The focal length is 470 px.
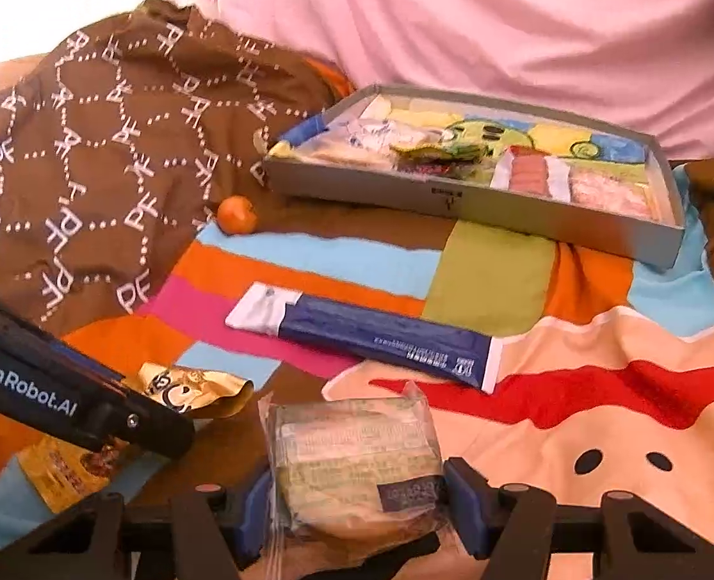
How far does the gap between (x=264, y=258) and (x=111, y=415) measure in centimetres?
24.4

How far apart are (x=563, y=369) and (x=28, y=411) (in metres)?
0.27

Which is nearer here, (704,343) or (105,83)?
(704,343)

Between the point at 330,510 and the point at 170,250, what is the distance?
0.30 meters

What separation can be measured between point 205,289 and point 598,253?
287mm

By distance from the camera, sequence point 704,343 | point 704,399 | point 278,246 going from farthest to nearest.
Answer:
1. point 278,246
2. point 704,343
3. point 704,399

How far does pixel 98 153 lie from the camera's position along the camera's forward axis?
0.41 metres

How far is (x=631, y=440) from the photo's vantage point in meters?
0.18

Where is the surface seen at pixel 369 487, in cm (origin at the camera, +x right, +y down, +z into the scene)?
(0.3, 5.1, 11.6)

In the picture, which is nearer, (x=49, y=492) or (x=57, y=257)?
(x=49, y=492)

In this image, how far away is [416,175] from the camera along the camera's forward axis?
1.155 feet

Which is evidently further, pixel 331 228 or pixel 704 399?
pixel 331 228

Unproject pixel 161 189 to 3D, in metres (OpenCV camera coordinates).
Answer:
(-0.166, -0.090, 0.379)

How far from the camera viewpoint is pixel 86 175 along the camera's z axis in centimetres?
39.2

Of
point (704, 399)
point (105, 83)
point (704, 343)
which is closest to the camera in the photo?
point (704, 399)

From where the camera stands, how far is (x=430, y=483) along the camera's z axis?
0.390ft

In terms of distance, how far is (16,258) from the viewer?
30.6cm

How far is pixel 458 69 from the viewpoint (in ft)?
1.79

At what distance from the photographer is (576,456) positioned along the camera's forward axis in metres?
0.19

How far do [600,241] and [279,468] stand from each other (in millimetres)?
293

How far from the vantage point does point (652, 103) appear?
0.46 m

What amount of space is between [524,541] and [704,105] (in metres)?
0.60

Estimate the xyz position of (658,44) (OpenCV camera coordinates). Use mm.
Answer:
(357, -312, 433)
